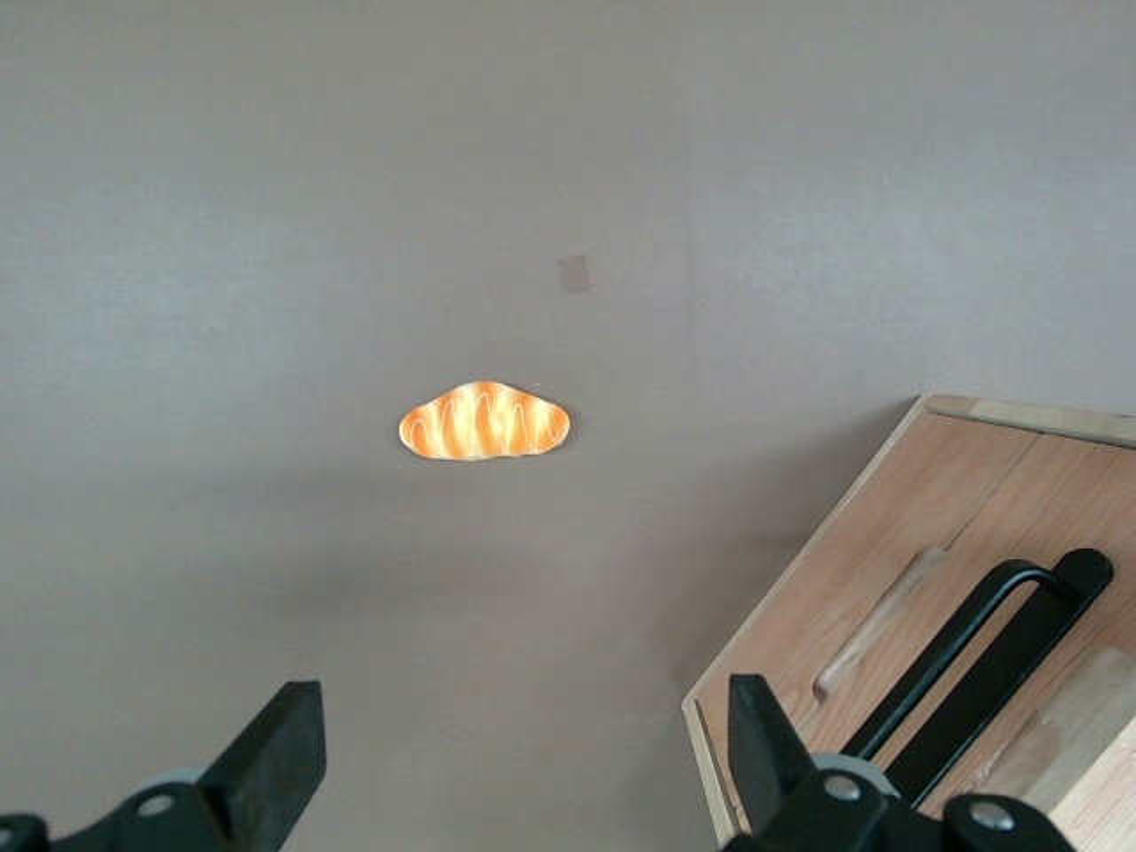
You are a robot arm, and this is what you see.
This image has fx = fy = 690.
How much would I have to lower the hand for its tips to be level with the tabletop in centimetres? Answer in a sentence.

The drop is 41.4 cm.

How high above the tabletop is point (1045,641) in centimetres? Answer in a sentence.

It's 27.1 cm up.

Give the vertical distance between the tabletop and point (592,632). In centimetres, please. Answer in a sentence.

Its height is 0.0 cm.

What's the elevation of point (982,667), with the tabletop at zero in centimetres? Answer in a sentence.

It's 25.3 cm up.

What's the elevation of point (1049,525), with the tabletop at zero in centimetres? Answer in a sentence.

Its height is 21.9 cm.

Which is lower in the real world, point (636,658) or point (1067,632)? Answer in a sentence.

It's point (636,658).

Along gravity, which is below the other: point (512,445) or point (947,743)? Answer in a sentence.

Point (512,445) is lower.

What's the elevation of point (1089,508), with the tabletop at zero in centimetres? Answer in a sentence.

It's 23.3 cm up.

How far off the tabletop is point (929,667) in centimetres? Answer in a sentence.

Its height is 26.5 cm.

